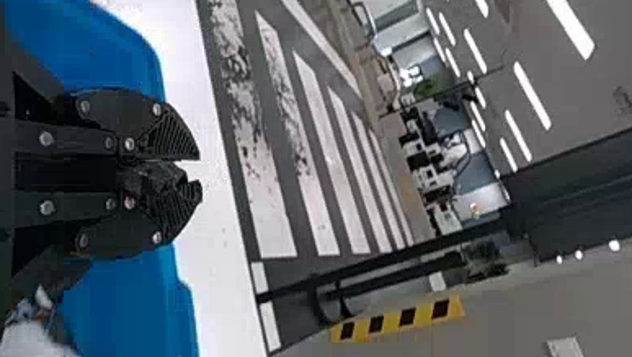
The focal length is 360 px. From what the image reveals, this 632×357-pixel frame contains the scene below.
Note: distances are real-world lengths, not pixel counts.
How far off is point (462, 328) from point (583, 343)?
1.711 feet

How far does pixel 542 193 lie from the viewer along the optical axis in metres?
1.242

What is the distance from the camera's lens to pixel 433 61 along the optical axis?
8696 millimetres

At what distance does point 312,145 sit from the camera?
10.648 feet

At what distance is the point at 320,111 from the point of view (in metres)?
3.902

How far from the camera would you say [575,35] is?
3673 millimetres

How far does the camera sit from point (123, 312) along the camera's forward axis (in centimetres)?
23.0

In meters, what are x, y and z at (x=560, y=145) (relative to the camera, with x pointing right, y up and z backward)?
(3.774, 0.506, -5.468)

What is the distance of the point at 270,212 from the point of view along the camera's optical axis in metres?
2.092

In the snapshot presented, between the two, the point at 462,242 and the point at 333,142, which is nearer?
the point at 462,242

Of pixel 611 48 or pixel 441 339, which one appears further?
pixel 611 48

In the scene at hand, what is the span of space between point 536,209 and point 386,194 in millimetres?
4322

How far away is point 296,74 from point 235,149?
186.0 cm

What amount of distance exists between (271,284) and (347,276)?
0.565 m

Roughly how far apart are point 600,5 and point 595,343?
3.058 metres

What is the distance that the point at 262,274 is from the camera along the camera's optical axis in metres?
1.797

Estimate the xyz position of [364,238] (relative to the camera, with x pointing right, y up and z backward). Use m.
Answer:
(0.495, -0.613, -3.628)

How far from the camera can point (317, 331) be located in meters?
2.085

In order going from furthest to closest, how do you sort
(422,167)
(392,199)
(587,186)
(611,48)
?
(422,167), (392,199), (611,48), (587,186)

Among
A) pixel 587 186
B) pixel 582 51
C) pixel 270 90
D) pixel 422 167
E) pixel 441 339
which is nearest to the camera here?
pixel 587 186

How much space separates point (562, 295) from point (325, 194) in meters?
1.787

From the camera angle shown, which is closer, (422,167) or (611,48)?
(611,48)

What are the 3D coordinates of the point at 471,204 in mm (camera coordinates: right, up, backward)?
(4688, -788, -10788)
